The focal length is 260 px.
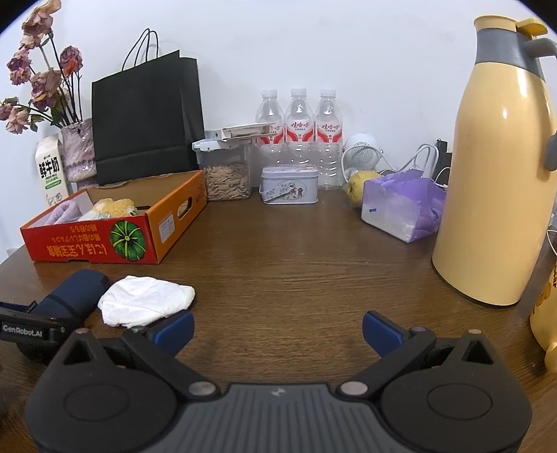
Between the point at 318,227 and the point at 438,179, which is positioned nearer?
the point at 318,227

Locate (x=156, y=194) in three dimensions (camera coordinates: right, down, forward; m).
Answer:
(-0.259, -0.117, 0.490)

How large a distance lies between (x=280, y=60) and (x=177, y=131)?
27.5cm

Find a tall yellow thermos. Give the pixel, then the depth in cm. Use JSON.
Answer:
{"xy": [494, 174], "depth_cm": 16.8}

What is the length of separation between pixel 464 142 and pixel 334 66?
1.308 feet

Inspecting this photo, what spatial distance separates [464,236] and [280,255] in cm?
21.8

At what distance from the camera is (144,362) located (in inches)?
2.55

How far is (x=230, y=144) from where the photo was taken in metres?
0.444

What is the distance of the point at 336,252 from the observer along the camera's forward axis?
1.049 ft

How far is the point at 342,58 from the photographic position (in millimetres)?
443

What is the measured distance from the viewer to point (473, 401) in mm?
40

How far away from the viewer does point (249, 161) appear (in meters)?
0.492

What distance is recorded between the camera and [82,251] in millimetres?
303

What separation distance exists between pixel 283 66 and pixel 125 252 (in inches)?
19.19

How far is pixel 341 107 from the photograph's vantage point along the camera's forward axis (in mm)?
499

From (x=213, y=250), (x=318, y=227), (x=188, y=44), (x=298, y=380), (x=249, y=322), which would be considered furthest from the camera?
(x=188, y=44)

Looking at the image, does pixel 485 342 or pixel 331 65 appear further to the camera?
pixel 331 65

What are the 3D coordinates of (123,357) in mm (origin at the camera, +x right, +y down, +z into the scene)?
(-56, 38, 74)

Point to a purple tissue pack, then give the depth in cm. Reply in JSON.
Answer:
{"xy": [400, 208], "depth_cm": 32.9}
